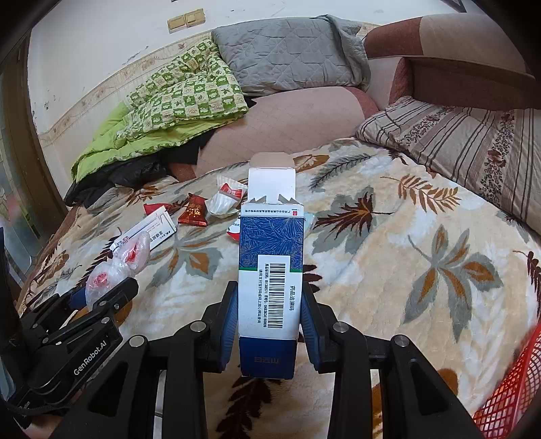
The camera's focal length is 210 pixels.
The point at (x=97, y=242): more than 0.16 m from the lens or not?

yes

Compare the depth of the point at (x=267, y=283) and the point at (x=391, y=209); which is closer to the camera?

the point at (x=267, y=283)

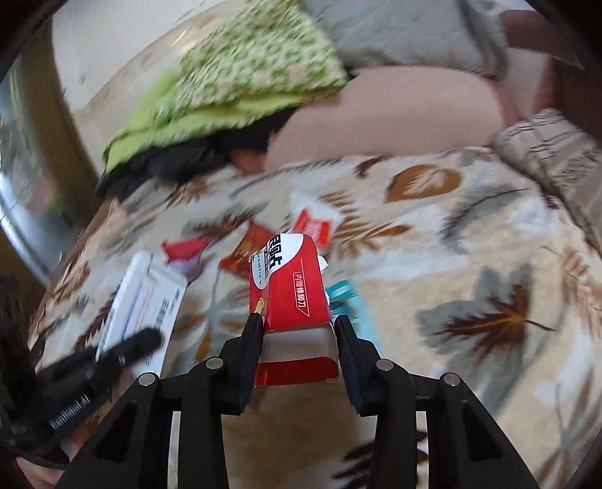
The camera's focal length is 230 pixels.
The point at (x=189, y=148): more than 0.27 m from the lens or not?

yes

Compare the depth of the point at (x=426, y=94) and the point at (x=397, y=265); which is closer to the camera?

the point at (x=397, y=265)

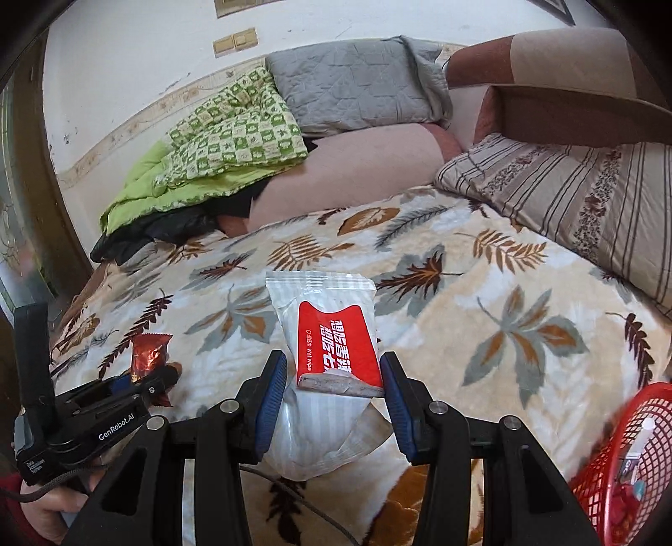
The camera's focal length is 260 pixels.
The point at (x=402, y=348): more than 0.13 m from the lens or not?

yes

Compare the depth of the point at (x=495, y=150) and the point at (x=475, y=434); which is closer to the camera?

the point at (x=475, y=434)

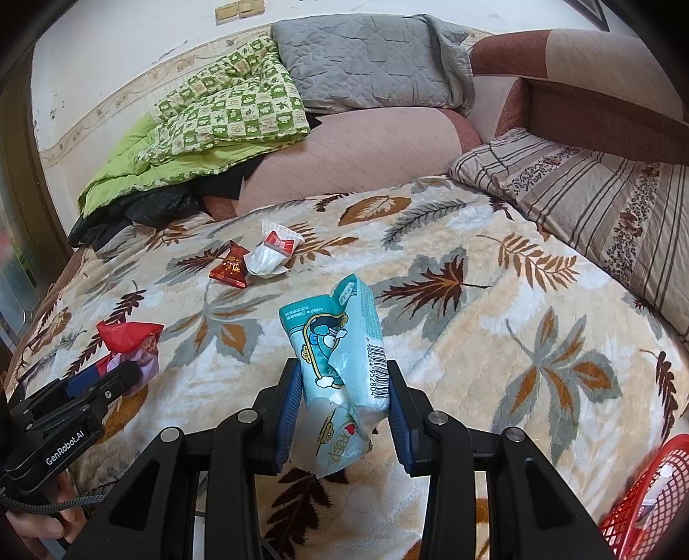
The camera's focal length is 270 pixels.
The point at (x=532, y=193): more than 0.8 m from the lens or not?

no

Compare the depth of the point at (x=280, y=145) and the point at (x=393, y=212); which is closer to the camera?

the point at (x=393, y=212)

